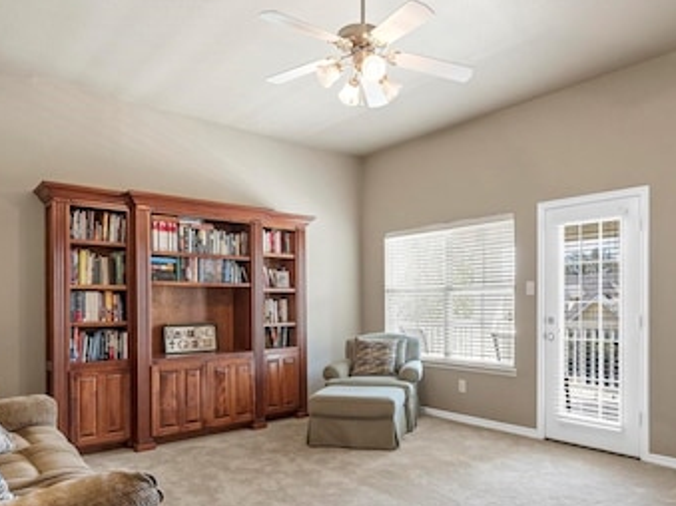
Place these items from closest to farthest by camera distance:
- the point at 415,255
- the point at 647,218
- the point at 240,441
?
1. the point at 647,218
2. the point at 240,441
3. the point at 415,255

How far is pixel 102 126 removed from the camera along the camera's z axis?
4.84 metres

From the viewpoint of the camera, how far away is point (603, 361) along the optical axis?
12.9ft

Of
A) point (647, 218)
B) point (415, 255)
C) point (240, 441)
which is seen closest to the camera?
point (647, 218)

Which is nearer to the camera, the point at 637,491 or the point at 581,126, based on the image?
the point at 637,491

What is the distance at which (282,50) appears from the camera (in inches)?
152

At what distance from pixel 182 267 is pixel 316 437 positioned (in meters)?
1.89

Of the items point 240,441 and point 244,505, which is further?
point 240,441

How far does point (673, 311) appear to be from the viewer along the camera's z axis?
3524 mm

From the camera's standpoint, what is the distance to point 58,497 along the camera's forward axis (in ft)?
4.86

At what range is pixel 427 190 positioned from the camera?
5.53 meters

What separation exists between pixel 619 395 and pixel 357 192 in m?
3.66

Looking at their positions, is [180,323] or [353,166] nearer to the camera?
[180,323]

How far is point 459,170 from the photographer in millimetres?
5207

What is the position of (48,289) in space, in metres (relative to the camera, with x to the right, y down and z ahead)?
(-2.12, 0.30, 4.19)

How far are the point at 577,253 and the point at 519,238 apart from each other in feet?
1.87

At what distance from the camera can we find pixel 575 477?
3279 millimetres

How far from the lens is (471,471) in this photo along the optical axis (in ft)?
11.4

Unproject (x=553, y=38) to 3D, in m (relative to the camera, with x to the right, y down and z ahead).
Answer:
(1.42, -1.39, 3.52)

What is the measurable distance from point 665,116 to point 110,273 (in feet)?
14.3

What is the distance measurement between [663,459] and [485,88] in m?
3.12

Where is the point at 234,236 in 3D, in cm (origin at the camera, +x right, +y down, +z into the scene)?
(-95, -13, 519)

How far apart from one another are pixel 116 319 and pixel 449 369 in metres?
3.03
